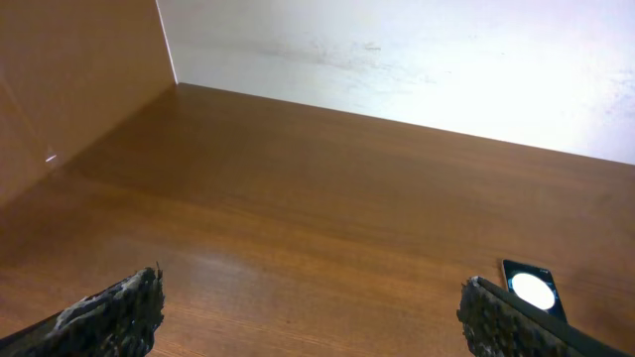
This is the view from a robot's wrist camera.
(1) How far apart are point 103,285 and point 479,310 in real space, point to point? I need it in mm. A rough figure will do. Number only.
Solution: 471
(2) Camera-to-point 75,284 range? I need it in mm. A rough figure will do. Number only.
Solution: 414
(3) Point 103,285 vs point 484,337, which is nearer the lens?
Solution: point 484,337
